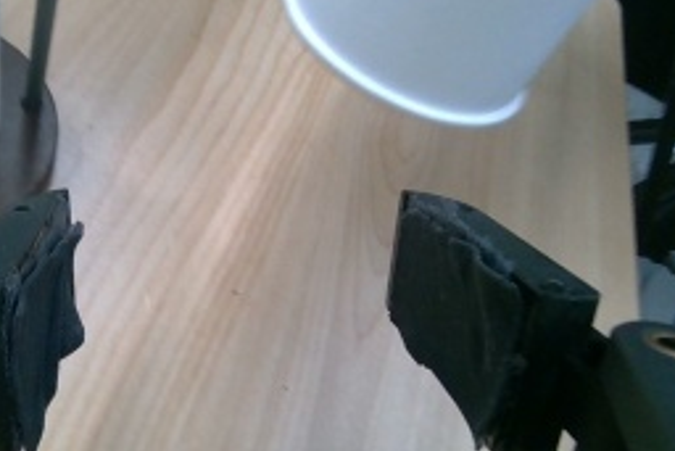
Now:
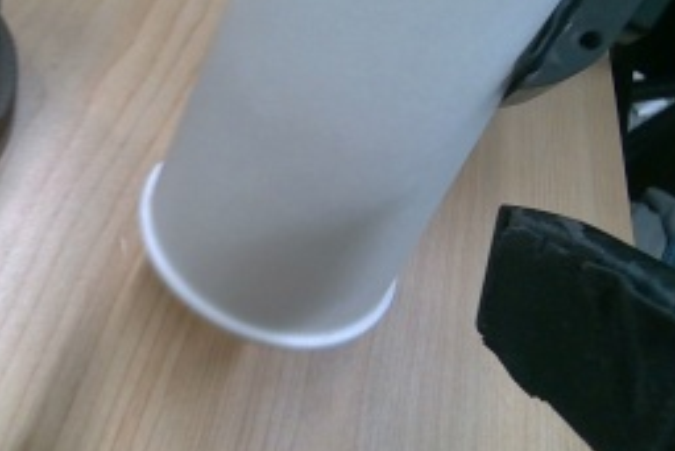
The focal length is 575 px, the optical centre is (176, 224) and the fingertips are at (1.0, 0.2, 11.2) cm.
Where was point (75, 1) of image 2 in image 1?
[112, 64]
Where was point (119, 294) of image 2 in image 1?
[142, 347]
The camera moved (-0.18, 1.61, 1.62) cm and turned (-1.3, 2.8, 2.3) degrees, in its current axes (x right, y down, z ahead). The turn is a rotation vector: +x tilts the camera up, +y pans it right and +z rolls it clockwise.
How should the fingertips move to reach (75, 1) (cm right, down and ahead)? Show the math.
Same point in image 1: (112, 64)
Lens distortion: small
Without the rotation = (112, 64) rotated by (1.3, -2.8, -2.3) degrees = (76, 52)
Shift in y = 52 - 1 = 51 px
Pixels from centre = 52 - 224 = -172 px
Depth = (focal length * move down - pixels from centre * move ahead) / shift = (575 * 1.61 - (-172) * 1.62) / 51 = (925.75 - (-278.64)) / 51 = 1204.39 / 51 = 23.6 cm
Right of the camera = (x - centre x) * depth / focal length = (75 - 176) * 23.6 / 575 = -4.1 cm
Down from the camera = (y - centre y) * depth / focal length = (1 - 224) * 23.6 / 575 = -9.2 cm
From the fingertips = (right, down, depth) - fingertips = (-4.1, -9.2, 23.6) - (1.0, 0.2, 11.2) = (-5.1, -9.4, 12.4) cm
Between the fingers? no
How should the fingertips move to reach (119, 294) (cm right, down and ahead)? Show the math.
Same point in image 1: (142, 347)
Lens distortion: small
Without the rotation = (142, 347) rotated by (1.3, -2.8, -2.3) degrees = (119, 336)
Shift in y = 336 - 294 = 42 px
Pixels from centre = 336 - 224 = 112 px
Depth = (focal length * move down - pixels from centre * move ahead) / shift = (575 * 1.61 - 112 * 1.62) / 42 = (925.75 - 181.44) / 42 = 744.31 / 42 = 17.7 cm
Right of the camera = (x - centre x) * depth / focal length = (119 - 176) * 17.7 / 575 = -1.8 cm
Down from the camera = (y - centre y) * depth / focal length = (294 - 224) * 17.7 / 575 = 2.2 cm
From the fingertips = (right, down, depth) - fingertips = (-1.8, 2.2, 17.7) - (1.0, 0.2, 11.2) = (-2.8, 2.0, 6.5) cm
Between the fingers? no
